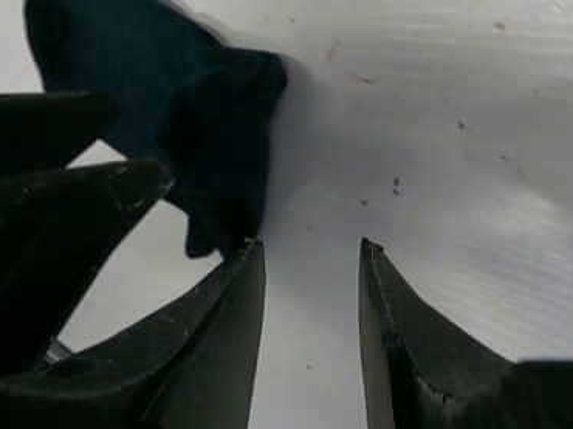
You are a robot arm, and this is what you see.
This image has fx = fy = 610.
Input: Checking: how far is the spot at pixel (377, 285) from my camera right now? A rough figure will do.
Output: 114 millimeters
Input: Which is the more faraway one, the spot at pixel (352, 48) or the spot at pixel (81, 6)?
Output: the spot at pixel (81, 6)
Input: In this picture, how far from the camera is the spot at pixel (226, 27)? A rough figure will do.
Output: 247 millimeters
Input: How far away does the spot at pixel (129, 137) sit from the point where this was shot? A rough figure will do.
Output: 306 millimeters
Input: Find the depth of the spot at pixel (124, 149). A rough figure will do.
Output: 312 millimeters
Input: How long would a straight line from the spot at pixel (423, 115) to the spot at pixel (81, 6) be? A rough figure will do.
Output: 189 millimeters
